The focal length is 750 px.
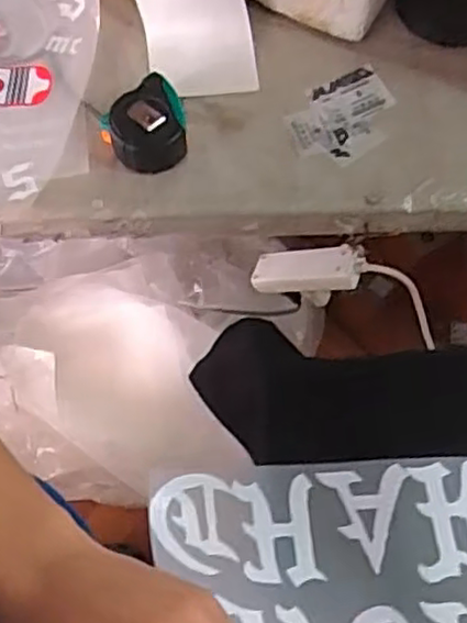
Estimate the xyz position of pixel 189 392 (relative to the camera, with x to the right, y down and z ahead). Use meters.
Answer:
(-0.059, 0.110, 1.005)

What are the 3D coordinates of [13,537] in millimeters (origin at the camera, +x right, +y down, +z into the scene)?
(-88, 91, 298)

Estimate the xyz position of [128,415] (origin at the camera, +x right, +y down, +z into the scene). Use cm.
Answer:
(-14.6, 14.5, 103.1)

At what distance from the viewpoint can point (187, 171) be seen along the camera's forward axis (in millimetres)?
671

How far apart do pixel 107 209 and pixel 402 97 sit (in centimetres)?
29.7

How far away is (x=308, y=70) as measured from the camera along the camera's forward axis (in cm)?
71.4

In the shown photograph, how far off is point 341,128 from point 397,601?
0.435 metres

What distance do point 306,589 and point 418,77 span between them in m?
0.508

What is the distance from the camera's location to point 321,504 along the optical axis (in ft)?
1.406

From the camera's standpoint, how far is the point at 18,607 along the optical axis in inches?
11.12

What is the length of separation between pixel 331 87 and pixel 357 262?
0.550ft

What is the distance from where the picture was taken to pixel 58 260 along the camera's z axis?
3.103ft

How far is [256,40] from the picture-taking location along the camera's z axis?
731mm

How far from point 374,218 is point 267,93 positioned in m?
0.159

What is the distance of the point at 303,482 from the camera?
434 mm

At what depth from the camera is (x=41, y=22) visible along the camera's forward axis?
73.4 cm

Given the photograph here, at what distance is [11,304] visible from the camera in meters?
1.022
